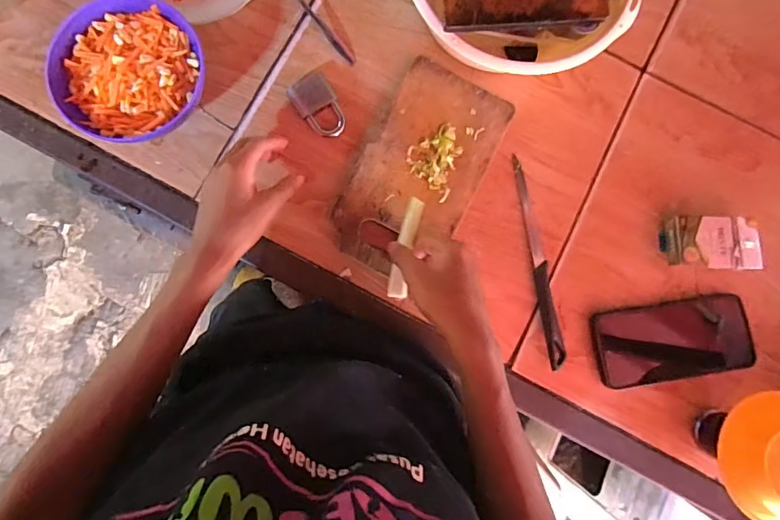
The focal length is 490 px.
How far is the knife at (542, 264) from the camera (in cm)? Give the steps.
Edge pixels: (514, 154), (560, 368)
Actual span across the line of sight ≈ 25.0 cm
Span in pixels = √((560 − 514)² + (368 − 154)²) = 219 px
Distance = focal length × actual span ÷ span in pixels = 490 × 25.0 ÷ 219 = 55.9 cm
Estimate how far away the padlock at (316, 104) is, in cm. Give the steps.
Edge pixels: (300, 78), (338, 137)
Actual span across the line of sight ≈ 8.1 cm
Span in pixels = √((338 − 300)² + (137 − 78)²) = 70 px
Distance = focal length × actual span ÷ span in pixels = 490 × 8.1 ÷ 70 = 56.7 cm
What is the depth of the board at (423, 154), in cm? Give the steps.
Edge pixels: (468, 80), (366, 267)
Actual span across the line of sight ≈ 24.6 cm
Span in pixels = √((468 − 366)² + (267 − 80)²) = 213 px
Distance = focal length × actual span ÷ span in pixels = 490 × 24.6 ÷ 213 = 56.6 cm
